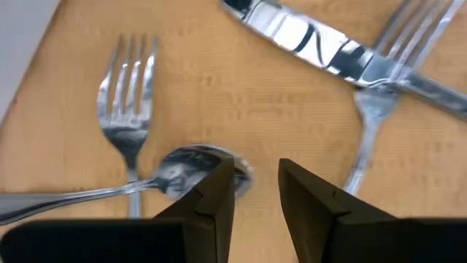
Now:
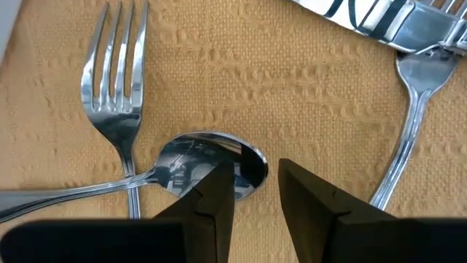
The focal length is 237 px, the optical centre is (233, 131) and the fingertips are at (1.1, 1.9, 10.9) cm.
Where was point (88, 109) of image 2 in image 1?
[101, 121]
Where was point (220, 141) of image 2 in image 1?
[214, 153]
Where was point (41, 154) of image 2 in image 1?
[52, 161]
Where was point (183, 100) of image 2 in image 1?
[183, 118]
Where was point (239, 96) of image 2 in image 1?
[230, 116]
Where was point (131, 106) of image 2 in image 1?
[140, 120]
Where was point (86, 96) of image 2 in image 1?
[100, 111]
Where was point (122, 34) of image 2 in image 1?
[133, 60]
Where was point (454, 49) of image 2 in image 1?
[396, 85]
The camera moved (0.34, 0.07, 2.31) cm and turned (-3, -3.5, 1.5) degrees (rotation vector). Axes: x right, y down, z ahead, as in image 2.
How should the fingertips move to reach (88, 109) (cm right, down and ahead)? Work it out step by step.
In image 1: (101, 121)
Lens distortion: small
Corrected for the turn = (101, 121) rotated by (3, 3.5, -1.5) degrees = (119, 112)
Shift in x = 119 − 88 = 31 px
Pixels from centre = 119 − 233 = -114 px
Depth = (focal length × move right − pixels from centre × move ahead) / shift = (237 × 0.34 − (-114) × 2.31) / 31 = (80.58 − (-263.34)) / 31 = 343.92 / 31 = 11.1 cm
Right of the camera = (x − centre x) × depth / focal length = (88 − 233) × 11.1 / 237 = -6.8 cm
Down from the camera = (y − centre y) × depth / focal length = (109 − 131) × 11.1 / 237 = -1.0 cm
From the fingertips = (right, down, depth) − fingertips = (-6.8, -1.0, 11.1) − (1.1, 1.9, 10.9) = (-7.9, -2.9, 0.2) cm
If I closed now, would that point be between the fingertips? no
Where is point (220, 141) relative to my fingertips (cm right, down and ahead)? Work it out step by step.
In image 1: (214, 153)
Lens distortion: small
Corrected for the turn = (214, 153) rotated by (3, 3.5, -1.5) degrees = (229, 141)
Shift in x = 229 − 220 = 9 px, too small to triangulate
Depth ≈ 11.2 cm
Right of the camera = (x − centre x) × depth / focal length = (220 − 233) × 11.2 / 237 = -0.6 cm
Down from the camera = (y − centre y) × depth / focal length = (141 − 131) × 11.2 / 237 = 0.5 cm
From the fingertips = (right, down, depth) − fingertips = (-0.6, 0.5, 11.2) − (1.1, 1.9, 10.9) = (-1.7, -1.4, 0.3) cm
If I closed now, would that point be between the fingertips? maybe
